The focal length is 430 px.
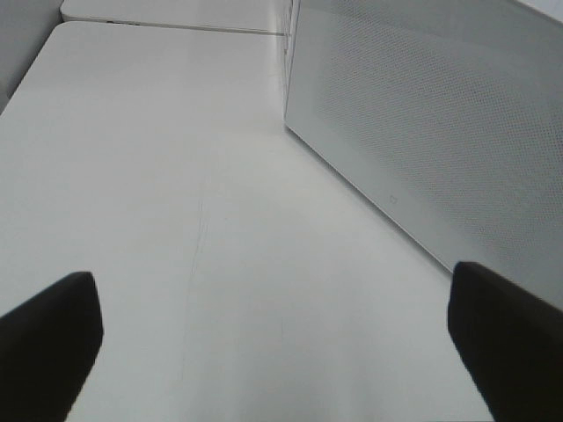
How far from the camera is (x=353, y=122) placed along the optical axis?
1.430 feet

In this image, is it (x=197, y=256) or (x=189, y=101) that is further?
(x=189, y=101)

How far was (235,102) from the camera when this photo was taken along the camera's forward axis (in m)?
0.574

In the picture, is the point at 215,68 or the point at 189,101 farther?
the point at 215,68

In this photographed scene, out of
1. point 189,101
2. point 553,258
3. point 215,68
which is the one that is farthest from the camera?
point 215,68

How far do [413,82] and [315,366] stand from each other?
0.245 meters

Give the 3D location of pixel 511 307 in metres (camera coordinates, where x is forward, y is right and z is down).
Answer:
(0.094, 0.050, 0.025)

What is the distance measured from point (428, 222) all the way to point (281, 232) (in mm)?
142

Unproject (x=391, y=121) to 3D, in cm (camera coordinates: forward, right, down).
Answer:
(39.5, 10.1, -6.4)

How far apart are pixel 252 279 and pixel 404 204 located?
0.542 ft

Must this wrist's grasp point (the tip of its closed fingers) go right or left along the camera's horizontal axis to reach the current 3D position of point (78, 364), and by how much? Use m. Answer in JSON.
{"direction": "left", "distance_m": 0.050}

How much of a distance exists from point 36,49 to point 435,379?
64.7 cm

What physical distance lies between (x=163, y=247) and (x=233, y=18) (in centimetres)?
45.6

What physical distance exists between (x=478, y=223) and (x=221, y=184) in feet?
0.851

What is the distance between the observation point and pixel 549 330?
84 millimetres

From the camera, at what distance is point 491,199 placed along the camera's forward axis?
0.344m

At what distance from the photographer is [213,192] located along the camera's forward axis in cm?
46.9

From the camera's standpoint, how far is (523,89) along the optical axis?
0.288 m

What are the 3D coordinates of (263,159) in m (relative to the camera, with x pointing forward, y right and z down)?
(0.508, -0.019, -0.038)

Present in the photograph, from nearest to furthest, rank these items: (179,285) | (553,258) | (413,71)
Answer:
(553,258) → (413,71) → (179,285)

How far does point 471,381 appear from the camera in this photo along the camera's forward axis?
35.7cm

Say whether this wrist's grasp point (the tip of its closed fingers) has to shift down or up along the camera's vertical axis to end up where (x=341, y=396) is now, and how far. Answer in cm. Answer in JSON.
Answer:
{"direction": "down", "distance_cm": 12.7}

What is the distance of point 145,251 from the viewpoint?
0.414 metres

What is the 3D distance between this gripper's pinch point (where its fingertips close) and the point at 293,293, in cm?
28.2

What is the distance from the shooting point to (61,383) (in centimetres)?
10.1

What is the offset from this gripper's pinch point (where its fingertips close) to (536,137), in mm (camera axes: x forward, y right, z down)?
(173, 172, -68)

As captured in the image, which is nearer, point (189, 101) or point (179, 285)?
point (179, 285)
